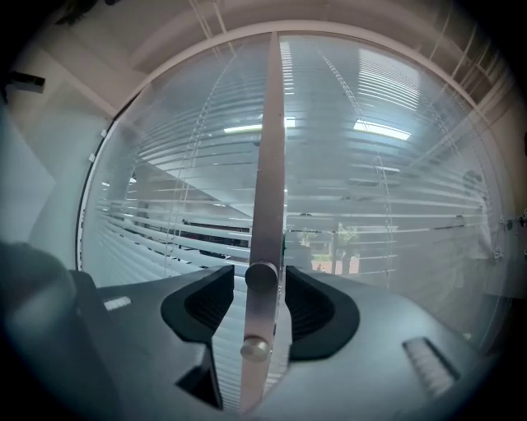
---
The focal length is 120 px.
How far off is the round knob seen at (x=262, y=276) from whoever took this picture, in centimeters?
9.6
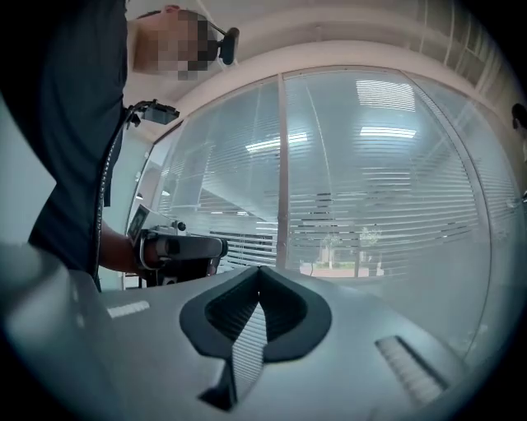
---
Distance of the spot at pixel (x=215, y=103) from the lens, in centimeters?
98.5
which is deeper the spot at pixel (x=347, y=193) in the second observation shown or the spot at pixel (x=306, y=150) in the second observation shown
spot at pixel (x=306, y=150) in the second observation shown
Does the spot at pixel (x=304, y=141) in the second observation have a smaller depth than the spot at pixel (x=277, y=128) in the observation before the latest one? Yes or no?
no
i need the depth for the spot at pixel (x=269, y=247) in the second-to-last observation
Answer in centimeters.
11.0
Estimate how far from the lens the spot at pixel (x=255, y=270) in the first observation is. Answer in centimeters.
9.6
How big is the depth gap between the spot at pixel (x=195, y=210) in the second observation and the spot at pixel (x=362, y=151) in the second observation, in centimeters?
25.0
